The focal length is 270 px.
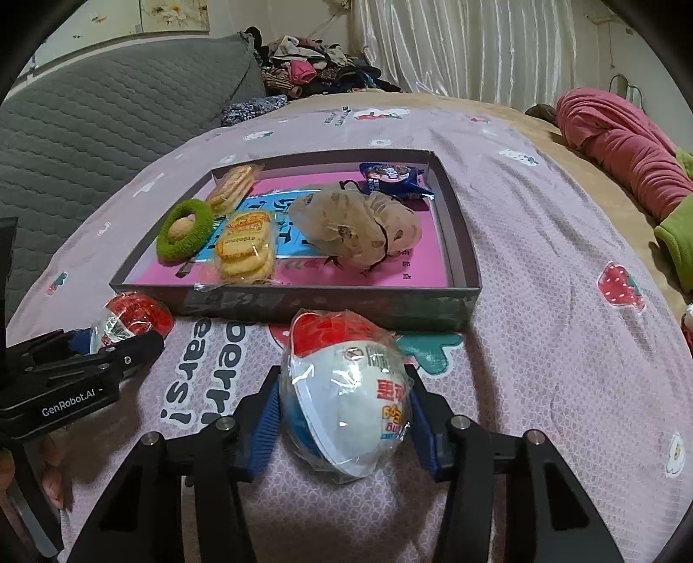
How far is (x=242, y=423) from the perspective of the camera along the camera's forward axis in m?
0.074

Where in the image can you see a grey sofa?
[87, 113]

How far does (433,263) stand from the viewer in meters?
0.183

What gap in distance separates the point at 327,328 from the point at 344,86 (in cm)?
183.5

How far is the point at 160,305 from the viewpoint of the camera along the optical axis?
173 millimetres

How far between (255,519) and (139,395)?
118 millimetres

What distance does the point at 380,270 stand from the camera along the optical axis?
18.4 cm

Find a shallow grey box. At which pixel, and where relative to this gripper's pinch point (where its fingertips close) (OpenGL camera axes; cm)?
(329, 299), offset (-0.9, 3.8, -1.8)

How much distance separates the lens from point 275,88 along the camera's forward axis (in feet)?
3.849

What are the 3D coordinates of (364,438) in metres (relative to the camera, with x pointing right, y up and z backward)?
(0.006, -0.042, -0.075)

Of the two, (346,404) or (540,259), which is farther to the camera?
(540,259)

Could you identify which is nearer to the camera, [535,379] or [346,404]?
[346,404]

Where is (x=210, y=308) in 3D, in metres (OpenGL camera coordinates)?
(-0.094, -0.004, -0.171)

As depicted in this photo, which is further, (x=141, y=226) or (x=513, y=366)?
(x=141, y=226)

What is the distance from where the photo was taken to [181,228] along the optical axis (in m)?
0.226

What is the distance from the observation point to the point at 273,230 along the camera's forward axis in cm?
19.2

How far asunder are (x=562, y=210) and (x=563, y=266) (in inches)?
4.65

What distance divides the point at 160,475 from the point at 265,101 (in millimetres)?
1378

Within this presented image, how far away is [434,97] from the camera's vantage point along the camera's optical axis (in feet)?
3.063
